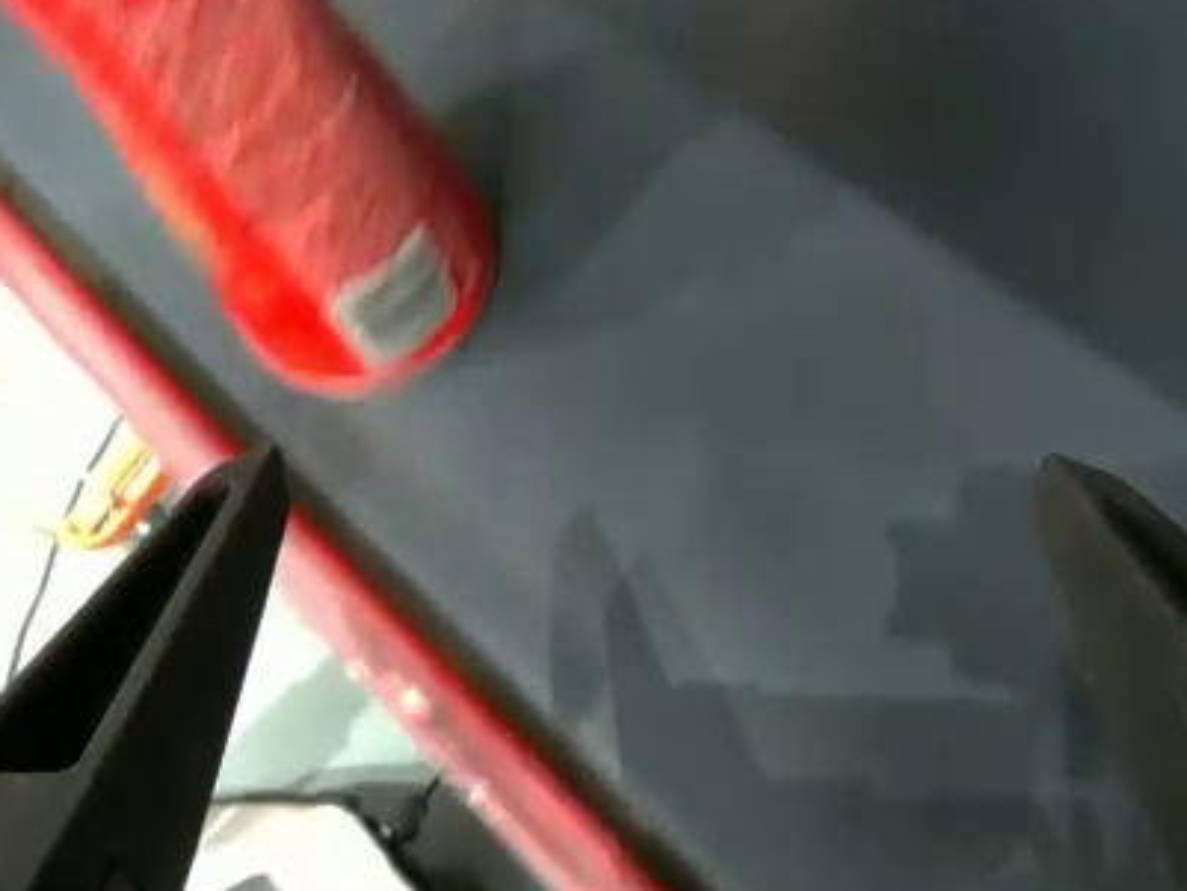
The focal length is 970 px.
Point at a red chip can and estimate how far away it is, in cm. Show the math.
Pixel: (288, 158)
Opposite edges: (161, 208), (372, 56)
Span in the image = √((372 − 161)² + (208 − 56)²) = 260 px
True span ≈ 4.9 cm
Distance from the camera = focal length × true span ÷ span in the image = 970 × 4.9 ÷ 260 = 18.3 cm
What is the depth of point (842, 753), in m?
0.206
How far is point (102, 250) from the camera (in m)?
0.274
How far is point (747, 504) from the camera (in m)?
0.227
